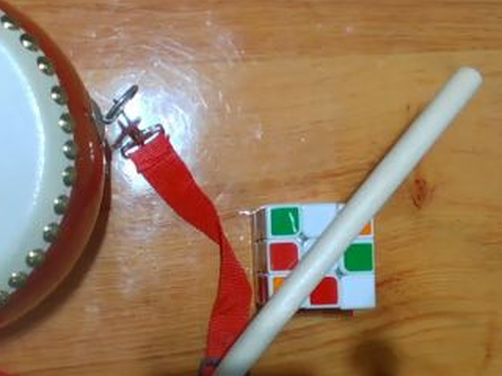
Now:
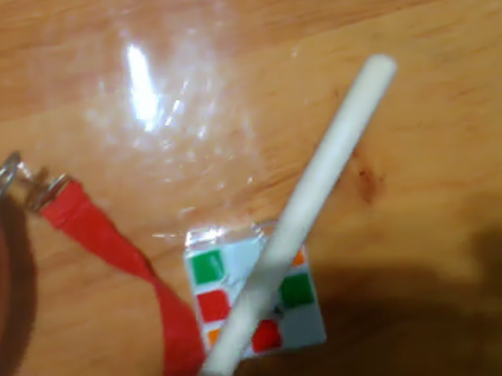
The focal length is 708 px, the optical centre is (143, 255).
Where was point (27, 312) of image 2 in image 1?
[94, 243]
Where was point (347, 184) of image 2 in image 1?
[402, 187]
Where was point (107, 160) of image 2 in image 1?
[197, 122]
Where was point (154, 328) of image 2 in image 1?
[207, 280]
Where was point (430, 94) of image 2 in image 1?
[486, 126]
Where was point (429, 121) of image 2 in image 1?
[481, 148]
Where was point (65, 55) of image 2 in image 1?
[180, 23]
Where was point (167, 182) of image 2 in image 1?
[246, 153]
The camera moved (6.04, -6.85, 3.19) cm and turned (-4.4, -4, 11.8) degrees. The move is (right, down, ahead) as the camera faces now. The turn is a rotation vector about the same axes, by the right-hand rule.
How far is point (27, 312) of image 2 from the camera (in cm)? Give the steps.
Match in image 1: (94, 243)
Lens distortion: small
With the camera's turn undone = (94, 243) rotated by (4.4, 4, -11.8) degrees = (136, 194)
Disparity in y = 194 - 312 = -118 px
Pixels from centre = 194 - 255 = -61 px
Depth = (focal length * move down - pixels from centre * move ahead) / disparity = (708 * (-6.85) - (-61) * 3.19) / (-118) = (-4849.8 - (-194.59)) / (-118) = -4655.21 / (-118) = 39.5 cm
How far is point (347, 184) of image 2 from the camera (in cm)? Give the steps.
Match in image 1: (402, 187)
Lens distortion: small
With the camera's turn undone = (402, 187) rotated by (4.4, 4, -11.8) degrees = (437, 70)
Disparity in y = 70 - 184 = -114 px
Pixels from centre = 70 - 255 = -185 px
Depth = (focal length * move down - pixels from centre * move ahead) / disparity = (708 * (-6.85) - (-185) * 3.19) / (-114) = (-4849.8 - (-590.15)) / (-114) = -4259.65 / (-114) = 37.4 cm
